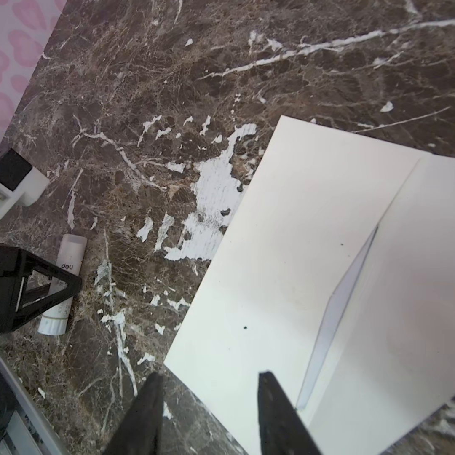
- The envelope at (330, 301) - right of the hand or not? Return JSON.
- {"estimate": true}
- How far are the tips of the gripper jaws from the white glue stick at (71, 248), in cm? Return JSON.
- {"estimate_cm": 27.4}
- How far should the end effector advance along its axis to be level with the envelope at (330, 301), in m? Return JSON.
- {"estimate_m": 0.080}
